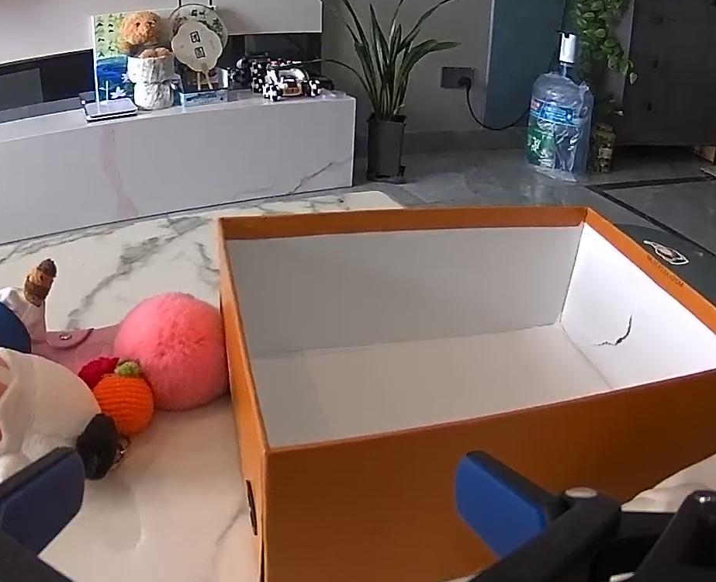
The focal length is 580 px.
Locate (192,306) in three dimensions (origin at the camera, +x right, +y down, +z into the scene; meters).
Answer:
(-0.107, 0.009, 0.367)

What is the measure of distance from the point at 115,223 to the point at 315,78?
0.771 metres

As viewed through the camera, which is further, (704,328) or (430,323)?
(430,323)

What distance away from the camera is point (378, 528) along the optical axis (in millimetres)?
236

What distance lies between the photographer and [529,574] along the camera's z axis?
0.230 feet

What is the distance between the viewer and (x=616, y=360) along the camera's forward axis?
0.412m

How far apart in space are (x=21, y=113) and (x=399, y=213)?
159.1cm

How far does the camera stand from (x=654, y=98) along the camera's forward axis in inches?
92.74

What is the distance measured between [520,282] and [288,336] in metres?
0.188

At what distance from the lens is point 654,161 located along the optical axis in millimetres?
2651

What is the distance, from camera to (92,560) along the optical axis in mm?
260

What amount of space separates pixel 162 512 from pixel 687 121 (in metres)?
3.099

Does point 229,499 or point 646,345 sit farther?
point 646,345

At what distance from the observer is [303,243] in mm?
384

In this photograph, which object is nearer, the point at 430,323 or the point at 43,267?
the point at 43,267

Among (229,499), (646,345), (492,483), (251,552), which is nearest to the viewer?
(492,483)

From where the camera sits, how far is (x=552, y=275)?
0.461 meters

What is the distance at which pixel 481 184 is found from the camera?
2.039 m

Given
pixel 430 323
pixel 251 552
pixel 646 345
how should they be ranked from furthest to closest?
pixel 430 323, pixel 646 345, pixel 251 552

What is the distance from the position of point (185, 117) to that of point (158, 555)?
1442 millimetres

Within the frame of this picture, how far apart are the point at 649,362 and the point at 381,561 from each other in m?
0.244

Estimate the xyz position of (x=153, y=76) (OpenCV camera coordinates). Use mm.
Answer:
(-562, -619, 1503)

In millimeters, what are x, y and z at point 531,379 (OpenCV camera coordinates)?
(133, 65, 423)
